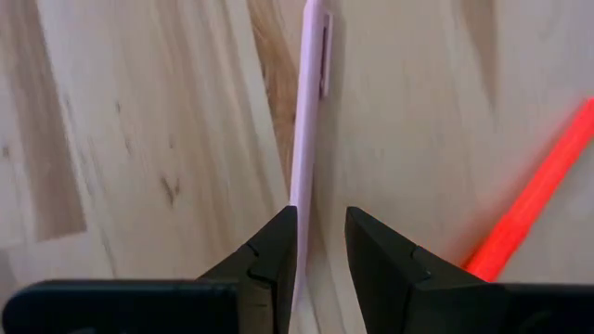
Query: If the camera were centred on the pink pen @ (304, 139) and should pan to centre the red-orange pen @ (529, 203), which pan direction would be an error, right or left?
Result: Left.
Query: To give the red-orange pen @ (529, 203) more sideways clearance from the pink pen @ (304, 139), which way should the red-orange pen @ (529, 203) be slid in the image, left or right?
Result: Right.
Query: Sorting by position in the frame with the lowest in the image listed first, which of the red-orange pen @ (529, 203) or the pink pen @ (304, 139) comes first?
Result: The red-orange pen.
